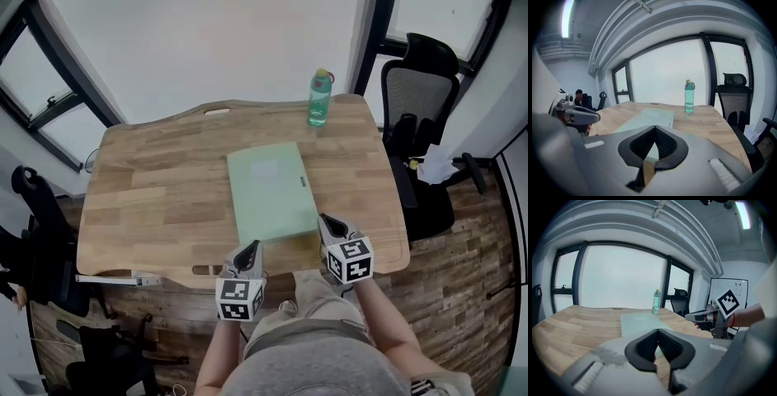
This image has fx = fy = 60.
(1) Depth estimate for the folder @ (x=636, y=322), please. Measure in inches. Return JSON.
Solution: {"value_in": 12.2}
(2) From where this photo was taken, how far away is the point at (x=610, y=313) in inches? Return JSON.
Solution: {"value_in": 18.2}
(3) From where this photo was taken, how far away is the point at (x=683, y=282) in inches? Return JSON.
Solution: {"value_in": 54.0}
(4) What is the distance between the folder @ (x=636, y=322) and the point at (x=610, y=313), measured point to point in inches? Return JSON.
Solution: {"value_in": 14.4}
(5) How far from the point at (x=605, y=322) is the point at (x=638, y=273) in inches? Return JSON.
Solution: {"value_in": 34.2}
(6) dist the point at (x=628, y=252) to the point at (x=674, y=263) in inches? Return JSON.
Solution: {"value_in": 36.8}
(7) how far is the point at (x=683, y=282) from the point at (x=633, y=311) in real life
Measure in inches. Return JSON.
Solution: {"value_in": 53.2}
